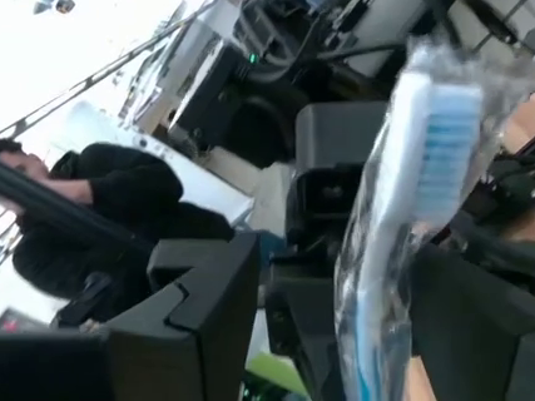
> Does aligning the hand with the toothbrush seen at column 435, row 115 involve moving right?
yep
